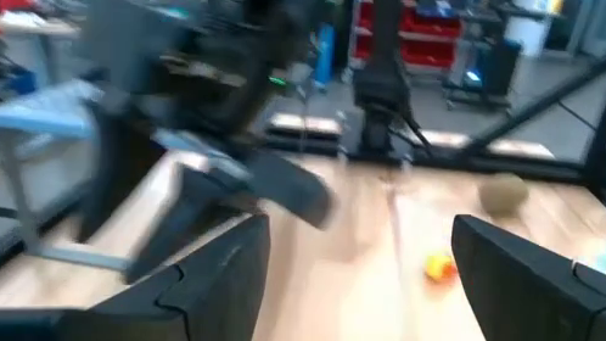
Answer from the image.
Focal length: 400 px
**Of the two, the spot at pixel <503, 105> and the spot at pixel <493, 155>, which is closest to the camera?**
the spot at pixel <493, 155>

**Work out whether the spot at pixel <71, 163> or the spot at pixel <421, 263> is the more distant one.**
the spot at pixel <71, 163>

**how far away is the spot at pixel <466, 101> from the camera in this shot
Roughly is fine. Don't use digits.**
three thousand seven hundred four millimetres

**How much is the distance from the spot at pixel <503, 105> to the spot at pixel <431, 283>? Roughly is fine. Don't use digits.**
three thousand seven hundred twenty-two millimetres

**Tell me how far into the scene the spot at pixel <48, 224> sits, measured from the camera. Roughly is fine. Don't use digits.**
four hundred fifty-three millimetres

